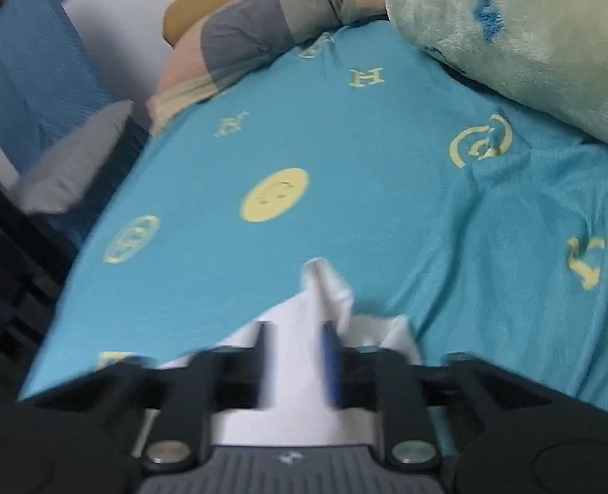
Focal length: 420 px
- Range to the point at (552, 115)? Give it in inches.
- I'd say 11.7 inches.
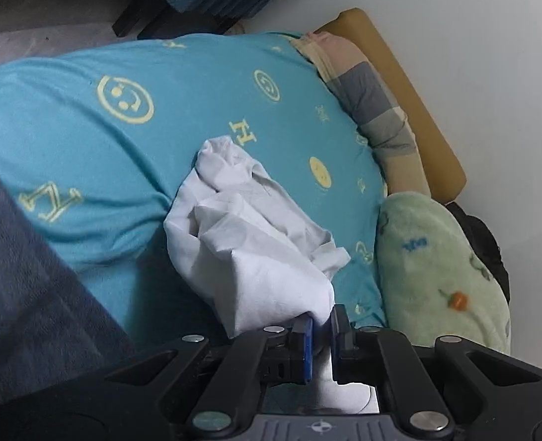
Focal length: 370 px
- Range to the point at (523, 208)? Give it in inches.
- I'd say 51.9 inches.
